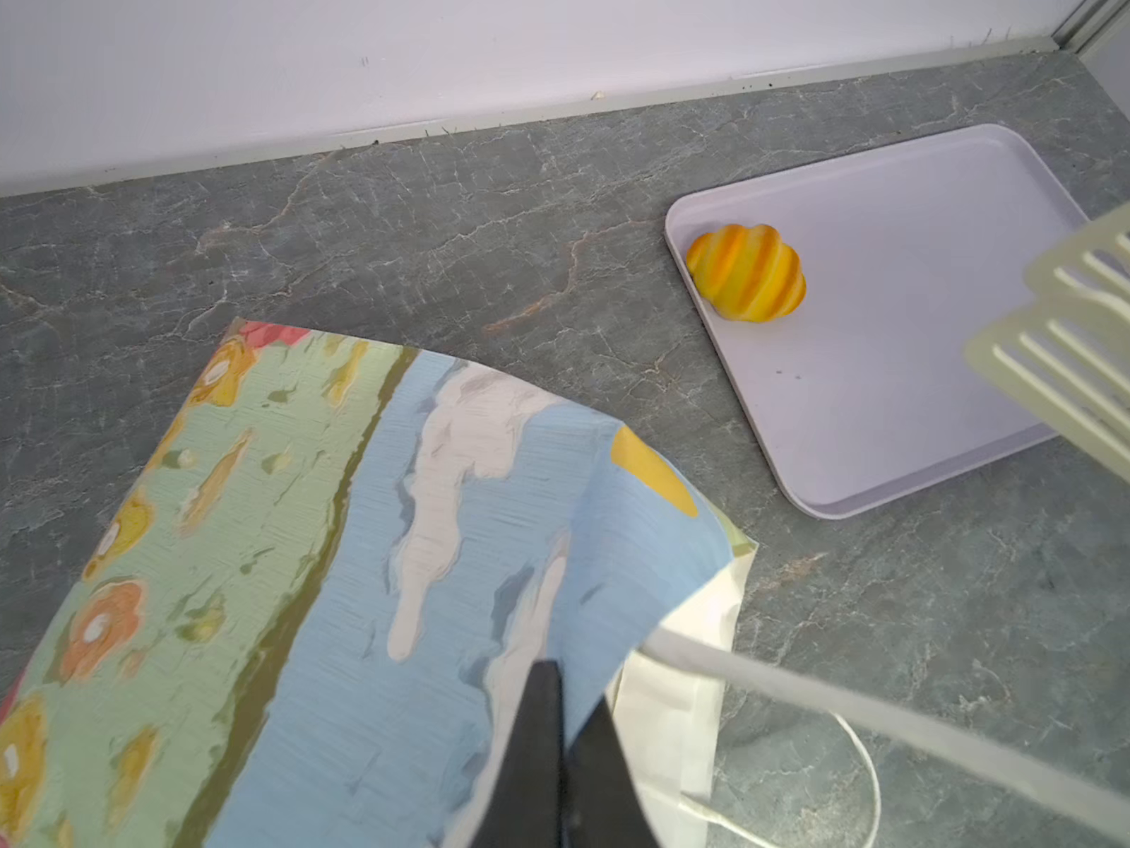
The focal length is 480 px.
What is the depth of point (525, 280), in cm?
38.8
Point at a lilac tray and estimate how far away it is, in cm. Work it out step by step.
Location: (919, 225)
Endpoints: (847, 155), (968, 469)
Size in pixels = √((968 − 847)² + (469 − 155)²) = 337 px
Real size ≈ 27.8 cm
Depth = focal length × real size ÷ size in pixels = 480 × 27.8 ÷ 337 = 39.6 cm
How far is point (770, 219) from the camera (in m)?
0.416
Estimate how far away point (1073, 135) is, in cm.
48.5
